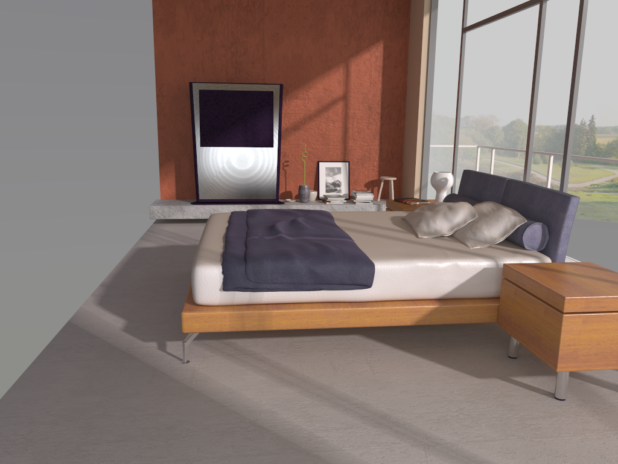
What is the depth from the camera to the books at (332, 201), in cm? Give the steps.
Opposite edges: (323, 201), (345, 201)
Real size across the line of sight ≈ 31.0 cm
Size in pixels = 345 - 323 = 22 px
Focal length ≈ 540 px
Distance from the camera = focal length · real size / size in pixels = 540 · 31.0 / 22 = 760.9 cm
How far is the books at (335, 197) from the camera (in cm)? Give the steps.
Opposite edges: (323, 197), (345, 198)
Real size across the line of sight ≈ 31.2 cm
Size in pixels = √((345 - 323)² + (198 - 197)²) = 22 px
Distance from the camera = focal length · real size / size in pixels = 540 · 31.2 / 22 = 765.8 cm
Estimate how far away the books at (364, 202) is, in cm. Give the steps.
Opposite edges: (353, 202), (372, 202)
Real size across the line of sight ≈ 27.4 cm
Size in pixels = 372 - 353 = 19 px
Distance from the camera = focal length · real size / size in pixels = 540 · 27.4 / 19 = 778.7 cm
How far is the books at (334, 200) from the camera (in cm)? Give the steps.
Opposite edges: (323, 202), (345, 200)
Real size across the line of sight ≈ 30.6 cm
Size in pixels = √((345 - 323)² + (202 - 200)²) = 22 px
Distance from the camera = focal length · real size / size in pixels = 540 · 30.6 / 22 = 751.1 cm
